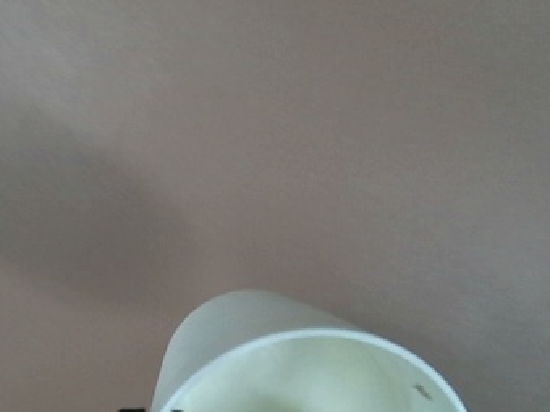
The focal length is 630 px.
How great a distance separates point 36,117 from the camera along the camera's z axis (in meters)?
0.297

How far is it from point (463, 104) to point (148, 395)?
0.694 ft

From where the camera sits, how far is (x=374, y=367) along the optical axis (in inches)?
7.59

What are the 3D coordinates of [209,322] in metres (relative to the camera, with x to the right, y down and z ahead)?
(-0.020, 0.036, 0.190)

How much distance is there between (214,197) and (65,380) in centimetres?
12.1

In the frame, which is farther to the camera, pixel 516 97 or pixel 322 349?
pixel 516 97

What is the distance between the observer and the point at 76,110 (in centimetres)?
29.8

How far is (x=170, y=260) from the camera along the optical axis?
0.308 meters

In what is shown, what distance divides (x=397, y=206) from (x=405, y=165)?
0.020m

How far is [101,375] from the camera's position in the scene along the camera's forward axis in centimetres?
30.9

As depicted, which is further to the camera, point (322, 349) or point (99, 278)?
point (99, 278)

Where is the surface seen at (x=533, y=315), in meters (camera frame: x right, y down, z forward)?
(0.126, 0.055, 0.327)

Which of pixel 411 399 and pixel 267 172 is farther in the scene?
pixel 267 172

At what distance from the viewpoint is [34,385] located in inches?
12.06

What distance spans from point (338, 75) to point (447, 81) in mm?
52

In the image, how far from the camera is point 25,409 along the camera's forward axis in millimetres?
307

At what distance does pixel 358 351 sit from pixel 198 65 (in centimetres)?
16.4

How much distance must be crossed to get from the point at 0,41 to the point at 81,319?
14.3cm

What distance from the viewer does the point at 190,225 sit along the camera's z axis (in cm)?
30.8

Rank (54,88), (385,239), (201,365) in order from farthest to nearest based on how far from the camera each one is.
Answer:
(385,239), (54,88), (201,365)

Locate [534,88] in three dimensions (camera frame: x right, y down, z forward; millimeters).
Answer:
(122, -56, 319)

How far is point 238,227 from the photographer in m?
0.310

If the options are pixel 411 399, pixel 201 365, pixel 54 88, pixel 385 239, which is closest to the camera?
pixel 201 365
